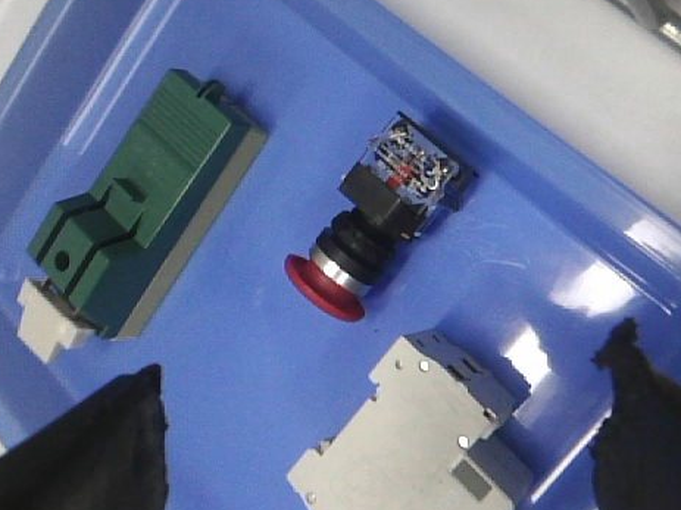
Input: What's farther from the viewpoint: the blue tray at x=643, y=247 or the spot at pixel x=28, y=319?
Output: The spot at pixel x=28, y=319 lies farther out.
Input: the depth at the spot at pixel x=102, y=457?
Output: Estimated at 0.089m.
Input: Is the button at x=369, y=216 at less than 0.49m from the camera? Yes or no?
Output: yes
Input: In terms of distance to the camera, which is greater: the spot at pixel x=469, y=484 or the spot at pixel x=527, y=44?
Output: The spot at pixel x=527, y=44.
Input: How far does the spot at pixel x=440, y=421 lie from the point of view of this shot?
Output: 0.246m, roughly.
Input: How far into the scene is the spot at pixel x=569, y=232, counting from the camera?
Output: Looks like 0.262m.
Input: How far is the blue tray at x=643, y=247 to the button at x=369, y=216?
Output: approx 0.095m
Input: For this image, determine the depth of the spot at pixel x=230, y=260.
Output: 0.329m, roughly.
